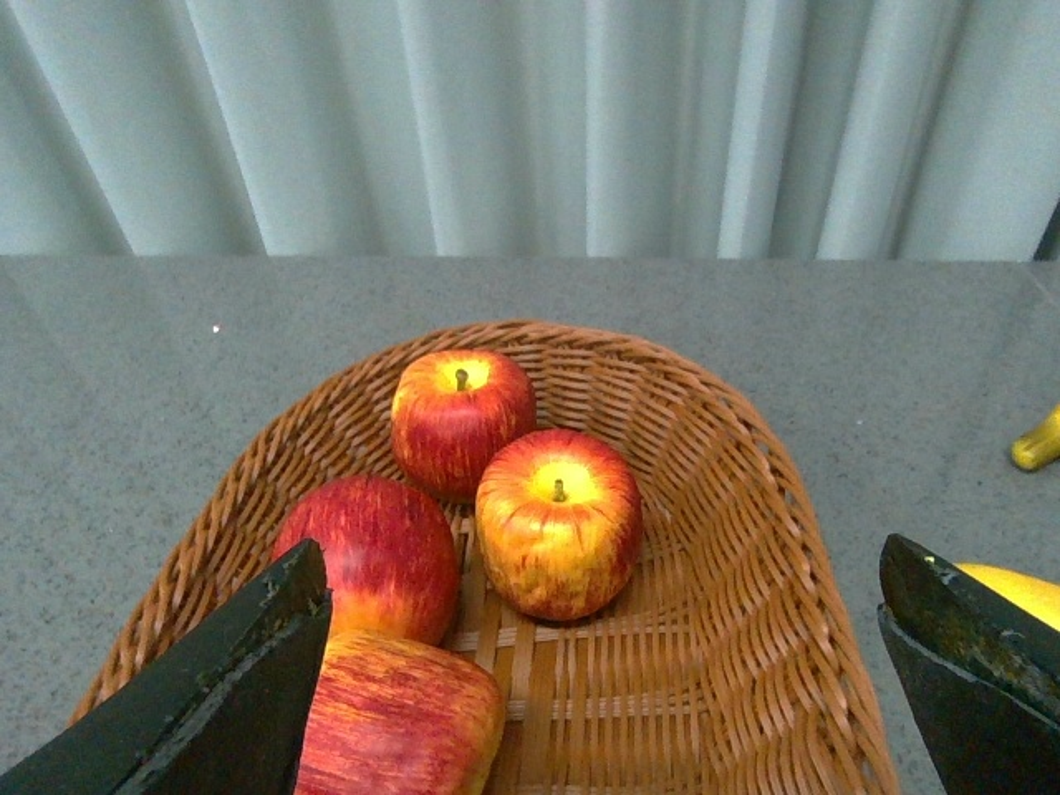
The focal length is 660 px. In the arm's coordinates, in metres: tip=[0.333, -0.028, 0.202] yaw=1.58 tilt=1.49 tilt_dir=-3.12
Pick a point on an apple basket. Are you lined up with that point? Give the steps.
Apple basket: pixel (719, 679)
Spot straight below the gripper: below the image
Gap right in the image ≈ 0.055 m
Gap up in the image ≈ 0.071 m
Image right, in the arm's axes = (cos(yaw), sin(yaw)) = (cos(1.58), sin(1.58)) = (-0.009, 1.000)
Image up, in the arm's axes = (-sin(yaw), cos(yaw)) = (-1.000, -0.009)
Move = gap right × image right + gap up × image up = 0.055 × (-0.009, 1.000) + 0.071 × (-1.000, -0.009) = (-0.071, 0.054) m
Goal = tip + move = (0.333, -0.028) + (-0.071, 0.054) = (0.262, 0.026) m
Distance to move = √((-0.071)² + 0.054²) = 0.089 m
Lined up (within 0.02 m)? 0.089 ≥ 0.02, so no
